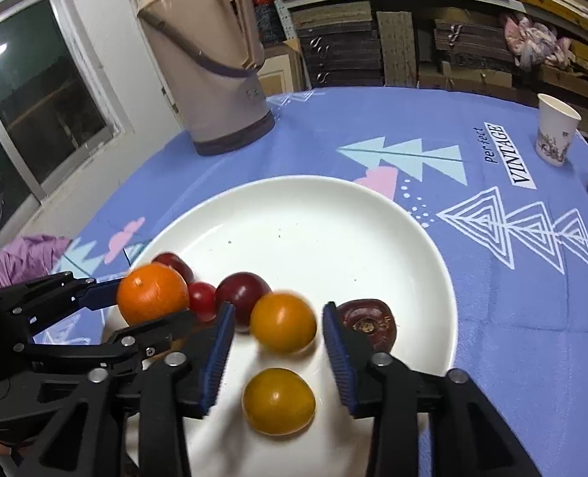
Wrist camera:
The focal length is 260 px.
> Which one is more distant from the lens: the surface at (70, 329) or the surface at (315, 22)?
surface at (315, 22)
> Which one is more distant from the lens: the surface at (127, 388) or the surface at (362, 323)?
surface at (362, 323)
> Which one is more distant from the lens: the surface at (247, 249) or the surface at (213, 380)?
surface at (247, 249)
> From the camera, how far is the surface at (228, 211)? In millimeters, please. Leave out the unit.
247
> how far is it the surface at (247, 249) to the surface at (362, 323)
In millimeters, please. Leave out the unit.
127
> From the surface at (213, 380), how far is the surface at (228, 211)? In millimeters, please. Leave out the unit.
194
